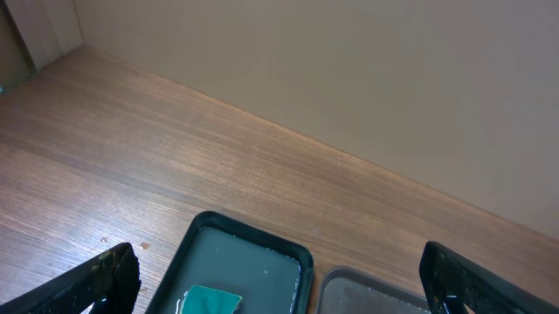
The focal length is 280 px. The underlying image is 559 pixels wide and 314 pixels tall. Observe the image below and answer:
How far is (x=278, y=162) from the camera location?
1.847ft

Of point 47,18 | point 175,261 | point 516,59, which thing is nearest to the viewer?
point 175,261

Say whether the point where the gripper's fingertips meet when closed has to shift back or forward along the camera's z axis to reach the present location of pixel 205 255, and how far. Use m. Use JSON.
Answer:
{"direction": "forward", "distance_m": 0.318}

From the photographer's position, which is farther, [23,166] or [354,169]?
[354,169]

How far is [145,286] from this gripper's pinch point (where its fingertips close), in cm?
35.7

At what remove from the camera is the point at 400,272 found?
48.5cm

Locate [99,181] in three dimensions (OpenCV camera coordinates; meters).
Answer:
(-0.285, 0.039, 0.444)

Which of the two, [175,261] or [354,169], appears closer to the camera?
[175,261]

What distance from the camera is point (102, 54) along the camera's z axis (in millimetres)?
620

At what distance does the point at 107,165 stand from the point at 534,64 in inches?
26.72

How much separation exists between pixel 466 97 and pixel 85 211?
63.0cm

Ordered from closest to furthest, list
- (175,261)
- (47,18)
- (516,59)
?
(175,261), (516,59), (47,18)

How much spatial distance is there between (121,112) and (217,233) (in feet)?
1.01

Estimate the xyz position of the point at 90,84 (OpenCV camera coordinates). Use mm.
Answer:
(-379, -147, 561)

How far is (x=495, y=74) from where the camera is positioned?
43.7cm

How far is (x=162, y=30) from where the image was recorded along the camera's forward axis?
1.797ft

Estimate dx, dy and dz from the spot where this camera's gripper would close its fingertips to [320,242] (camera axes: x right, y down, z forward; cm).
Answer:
(6.9, 11.1, 38.5)

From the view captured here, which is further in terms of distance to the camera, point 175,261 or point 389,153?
point 389,153

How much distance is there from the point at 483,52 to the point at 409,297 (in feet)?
1.30

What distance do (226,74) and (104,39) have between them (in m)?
0.28

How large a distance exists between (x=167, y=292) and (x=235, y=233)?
12.2 centimetres

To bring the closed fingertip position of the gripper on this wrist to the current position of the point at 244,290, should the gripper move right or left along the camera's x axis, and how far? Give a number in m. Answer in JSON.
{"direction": "left", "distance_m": 0.050}

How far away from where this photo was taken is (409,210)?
577 millimetres

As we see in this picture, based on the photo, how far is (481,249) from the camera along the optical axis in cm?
56.5

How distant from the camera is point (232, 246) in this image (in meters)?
0.43

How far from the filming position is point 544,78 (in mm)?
421

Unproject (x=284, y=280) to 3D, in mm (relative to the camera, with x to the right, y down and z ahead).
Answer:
(7, 184, 422)
